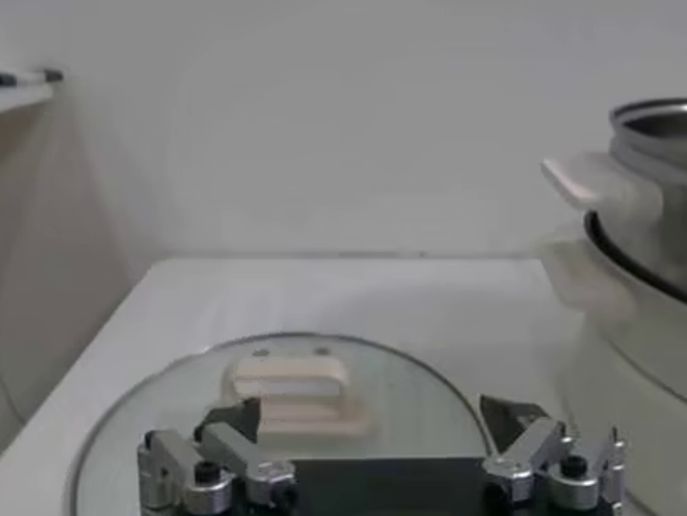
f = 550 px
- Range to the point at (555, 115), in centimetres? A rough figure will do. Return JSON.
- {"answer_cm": 62}
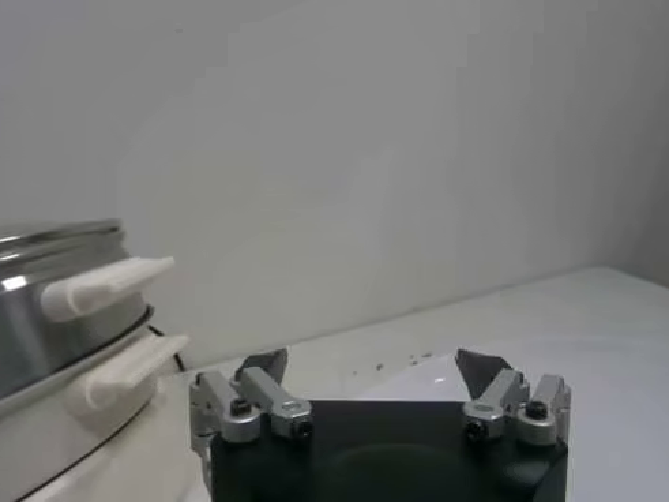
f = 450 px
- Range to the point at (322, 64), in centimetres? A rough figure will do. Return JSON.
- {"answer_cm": 59}
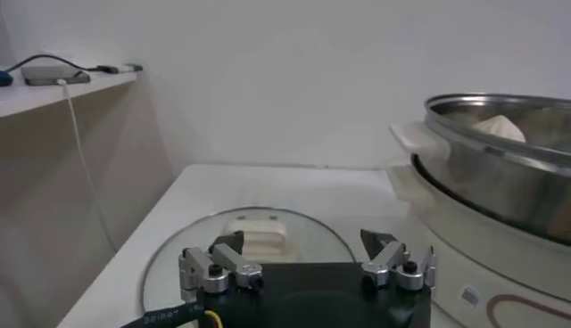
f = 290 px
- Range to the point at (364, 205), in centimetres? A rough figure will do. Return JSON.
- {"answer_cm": 55}
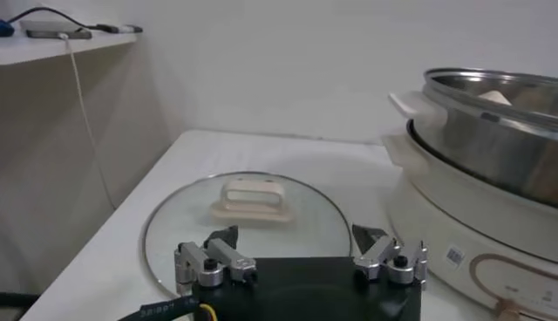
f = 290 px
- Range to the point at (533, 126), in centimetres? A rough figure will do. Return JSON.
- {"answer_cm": 23}
